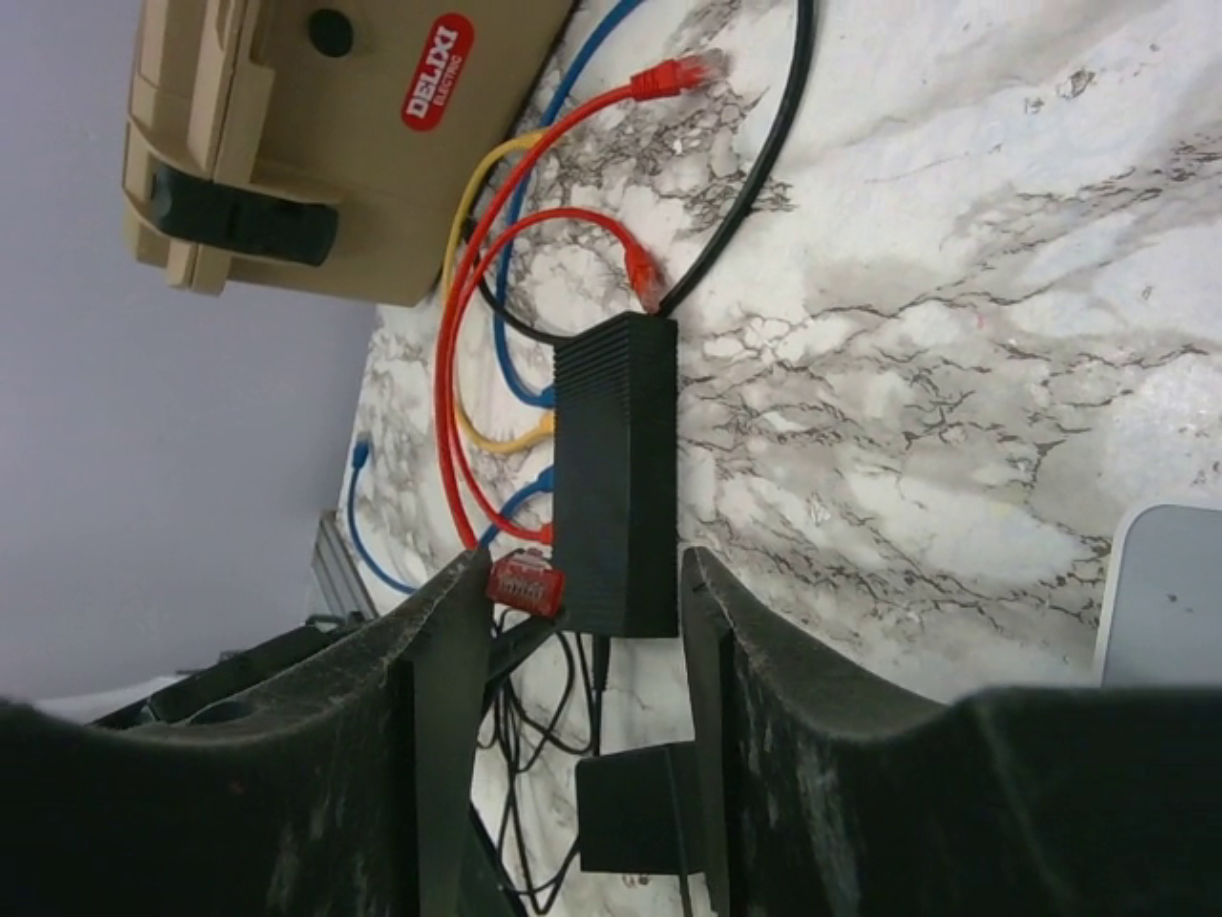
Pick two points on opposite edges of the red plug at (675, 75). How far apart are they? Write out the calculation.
Real span ≈ 4.4 cm
Opposite edges: (632, 90), (725, 59)
Span in the image = √((725 - 632)² + (90 - 59)²) = 98 px
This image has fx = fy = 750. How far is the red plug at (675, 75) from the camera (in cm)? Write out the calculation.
Depth = focal length · real span / span in the image = 750 · 4.4 / 98 = 33.7 cm
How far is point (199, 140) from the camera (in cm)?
43.3
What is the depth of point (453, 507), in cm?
51.7
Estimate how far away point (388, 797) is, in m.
0.071
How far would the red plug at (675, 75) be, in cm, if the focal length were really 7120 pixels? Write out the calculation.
Depth = focal length · real span / span in the image = 7120 · 4.4 / 98 = 319.7 cm
